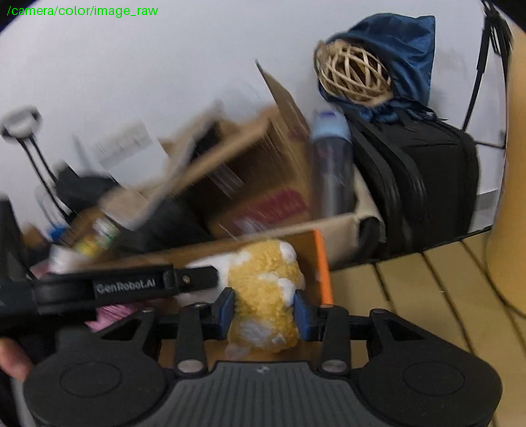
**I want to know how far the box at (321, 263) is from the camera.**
6.5 in, roughly.

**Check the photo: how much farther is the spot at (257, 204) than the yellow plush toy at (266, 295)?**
Around 10.8 in, I think.

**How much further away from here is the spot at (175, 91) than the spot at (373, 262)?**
About 14.7 in.

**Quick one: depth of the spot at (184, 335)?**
That's 2.8 in.

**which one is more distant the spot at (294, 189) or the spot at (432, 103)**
The farther one is the spot at (432, 103).

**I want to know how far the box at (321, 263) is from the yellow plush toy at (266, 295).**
Estimated: 2.1 in.

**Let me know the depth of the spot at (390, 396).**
Maybe 1.6 in.

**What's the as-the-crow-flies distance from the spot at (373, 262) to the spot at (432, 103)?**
I'd say 28.9 in.

